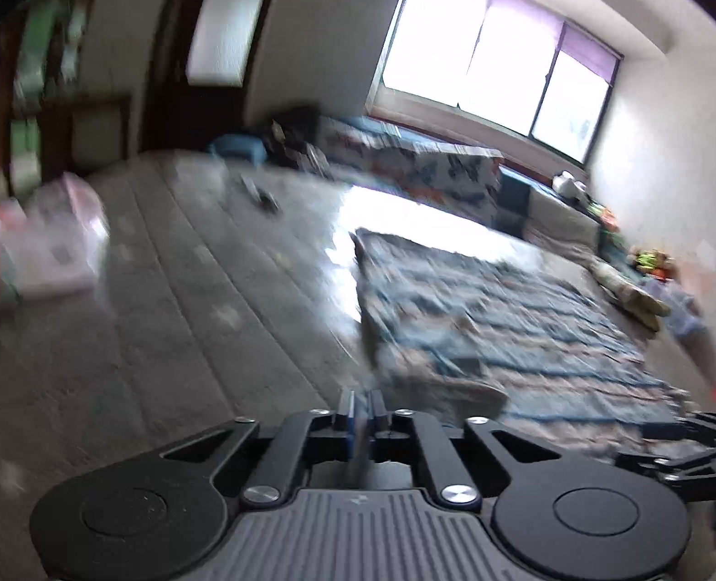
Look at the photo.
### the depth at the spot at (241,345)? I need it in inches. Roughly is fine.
Roughly 8 in from the viewpoint.

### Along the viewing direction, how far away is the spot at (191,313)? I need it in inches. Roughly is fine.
The depth is 8 in.

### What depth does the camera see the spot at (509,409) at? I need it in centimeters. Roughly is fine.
Approximately 23 cm.

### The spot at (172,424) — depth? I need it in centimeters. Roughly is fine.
15 cm from the camera.

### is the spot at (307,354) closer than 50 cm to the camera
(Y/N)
Y

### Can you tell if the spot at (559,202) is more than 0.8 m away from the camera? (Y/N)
Y

